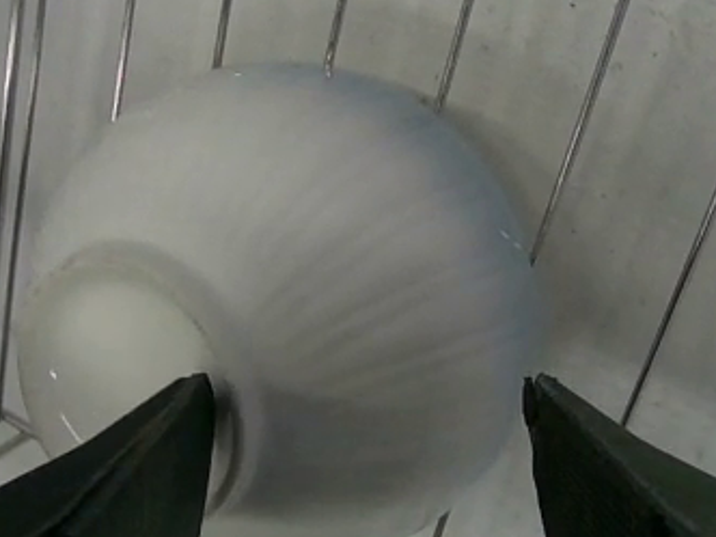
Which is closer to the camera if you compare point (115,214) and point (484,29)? point (115,214)
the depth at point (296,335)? 14.8 cm
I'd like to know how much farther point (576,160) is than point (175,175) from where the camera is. 4.4 cm
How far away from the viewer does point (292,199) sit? 15.3 cm
